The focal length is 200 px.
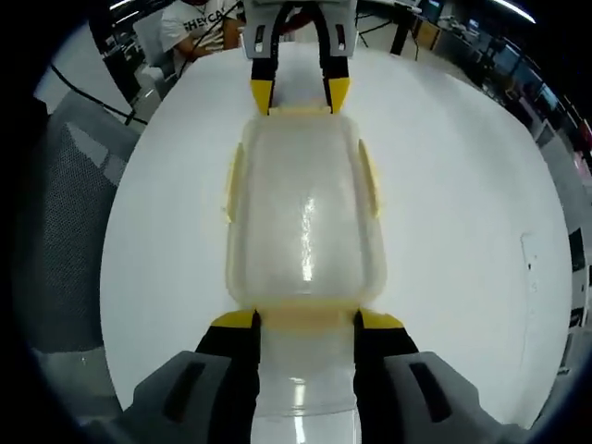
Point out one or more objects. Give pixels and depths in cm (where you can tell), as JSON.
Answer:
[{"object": "yellow end latch", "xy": [305, 316], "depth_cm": 11.8}, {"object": "chair", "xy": [66, 241]}, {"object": "seated person", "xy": [199, 23]}]

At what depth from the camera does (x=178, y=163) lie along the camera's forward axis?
0.17 meters

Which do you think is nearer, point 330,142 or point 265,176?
point 265,176

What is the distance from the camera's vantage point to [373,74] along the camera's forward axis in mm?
237

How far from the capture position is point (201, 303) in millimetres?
129

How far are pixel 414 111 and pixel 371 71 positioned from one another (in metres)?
0.11

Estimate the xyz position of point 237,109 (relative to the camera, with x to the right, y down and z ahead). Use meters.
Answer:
(-0.079, -0.139, 0.197)

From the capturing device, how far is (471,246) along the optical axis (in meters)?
0.15

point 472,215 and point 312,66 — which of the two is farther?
point 312,66

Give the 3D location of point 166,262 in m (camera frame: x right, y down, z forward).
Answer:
(-0.119, 0.032, 0.139)

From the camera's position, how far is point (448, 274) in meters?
0.14

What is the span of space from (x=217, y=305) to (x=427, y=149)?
0.861 ft

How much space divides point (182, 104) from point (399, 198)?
0.31 metres

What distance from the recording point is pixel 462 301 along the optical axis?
0.13 metres

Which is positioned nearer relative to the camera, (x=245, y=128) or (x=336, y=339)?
(x=336, y=339)

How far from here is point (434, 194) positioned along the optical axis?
0.16 metres

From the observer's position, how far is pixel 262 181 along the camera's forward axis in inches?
5.82

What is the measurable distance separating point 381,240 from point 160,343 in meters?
0.21
